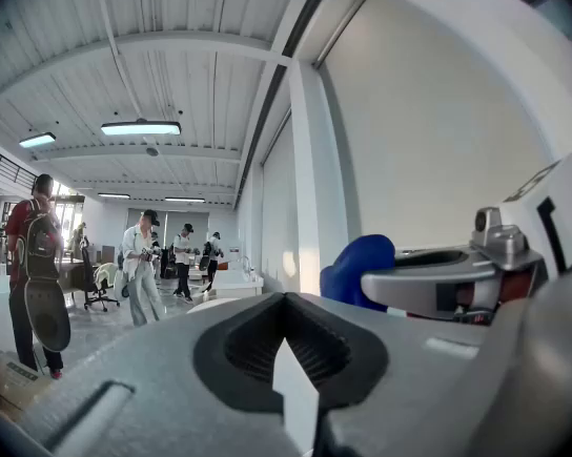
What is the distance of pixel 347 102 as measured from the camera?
721mm

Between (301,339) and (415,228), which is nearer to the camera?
(301,339)

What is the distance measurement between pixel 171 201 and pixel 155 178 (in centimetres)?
71.8

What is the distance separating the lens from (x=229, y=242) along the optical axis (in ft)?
12.194

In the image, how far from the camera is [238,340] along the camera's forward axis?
6.5cm

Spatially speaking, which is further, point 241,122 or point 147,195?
point 147,195

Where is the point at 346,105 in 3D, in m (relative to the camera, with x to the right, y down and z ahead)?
(0.356, -0.711, 0.733)

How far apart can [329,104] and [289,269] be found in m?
1.382

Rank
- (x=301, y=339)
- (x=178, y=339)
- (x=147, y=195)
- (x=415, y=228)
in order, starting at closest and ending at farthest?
(x=178, y=339), (x=301, y=339), (x=415, y=228), (x=147, y=195)

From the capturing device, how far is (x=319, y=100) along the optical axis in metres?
0.867

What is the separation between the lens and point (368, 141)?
24.71 inches

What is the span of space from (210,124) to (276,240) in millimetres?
1921

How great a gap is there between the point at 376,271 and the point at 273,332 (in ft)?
0.305

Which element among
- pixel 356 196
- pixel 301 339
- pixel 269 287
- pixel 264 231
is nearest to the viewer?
pixel 301 339

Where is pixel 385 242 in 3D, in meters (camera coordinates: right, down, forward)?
(0.087, 0.013, 0.126)

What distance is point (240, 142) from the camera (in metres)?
2.414

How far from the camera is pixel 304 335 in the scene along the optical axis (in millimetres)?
86

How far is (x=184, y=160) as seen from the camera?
2611 mm

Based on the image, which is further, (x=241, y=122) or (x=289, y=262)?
(x=241, y=122)

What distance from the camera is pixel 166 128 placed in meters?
1.430

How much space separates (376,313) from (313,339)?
36 millimetres

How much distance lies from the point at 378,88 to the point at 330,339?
945mm

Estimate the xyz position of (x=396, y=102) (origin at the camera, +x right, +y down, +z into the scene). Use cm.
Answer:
(46.7, -51.7, 45.9)
